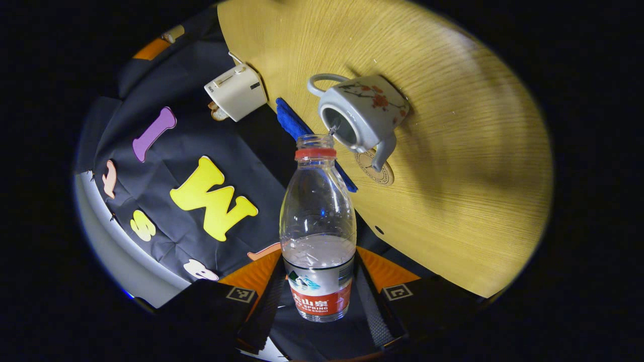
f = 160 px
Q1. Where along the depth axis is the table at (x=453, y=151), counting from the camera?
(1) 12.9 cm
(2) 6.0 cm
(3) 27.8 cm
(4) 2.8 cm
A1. (1)

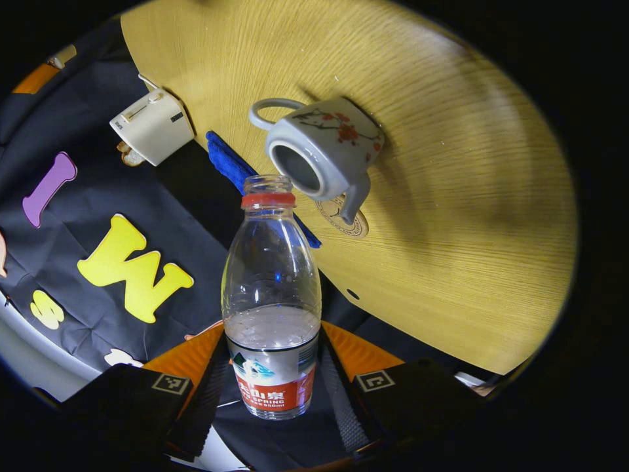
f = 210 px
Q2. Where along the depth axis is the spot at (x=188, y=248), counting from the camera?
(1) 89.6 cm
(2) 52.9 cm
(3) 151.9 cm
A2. (2)

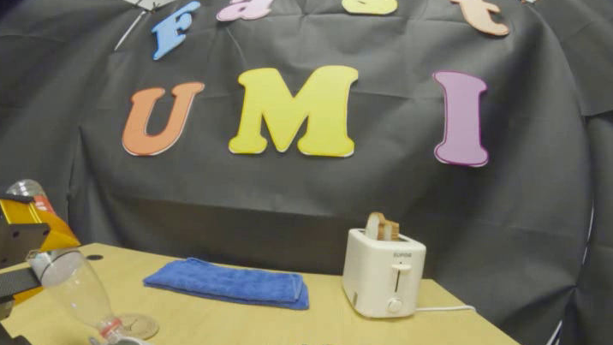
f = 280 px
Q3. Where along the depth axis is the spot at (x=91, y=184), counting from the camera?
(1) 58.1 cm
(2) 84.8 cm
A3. (2)

